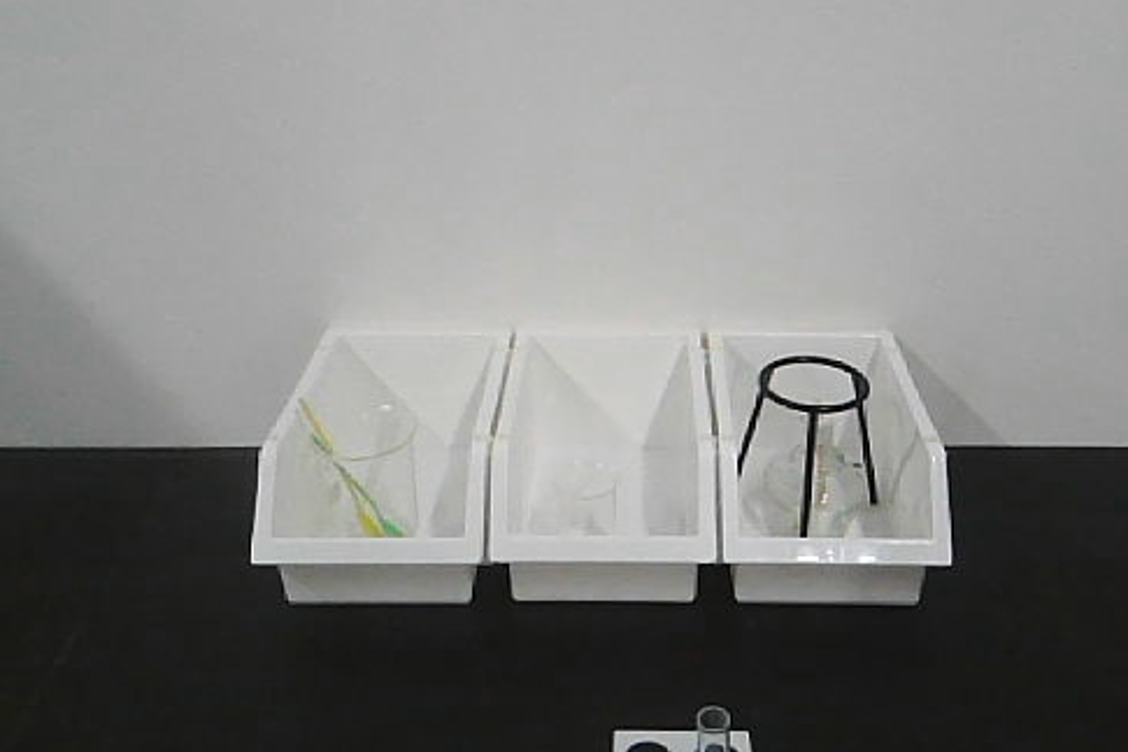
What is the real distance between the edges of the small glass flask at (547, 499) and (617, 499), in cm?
5.7
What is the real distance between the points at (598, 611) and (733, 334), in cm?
26.5
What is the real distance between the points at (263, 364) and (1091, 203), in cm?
69.6
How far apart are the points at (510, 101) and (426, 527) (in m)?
0.336
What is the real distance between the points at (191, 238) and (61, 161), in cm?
11.3
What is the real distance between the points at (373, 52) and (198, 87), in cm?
14.1
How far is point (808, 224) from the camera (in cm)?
91.7
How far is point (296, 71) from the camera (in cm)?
87.1
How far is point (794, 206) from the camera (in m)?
0.910
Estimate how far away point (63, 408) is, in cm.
99.2
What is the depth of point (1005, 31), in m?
0.861
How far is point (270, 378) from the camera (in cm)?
97.2
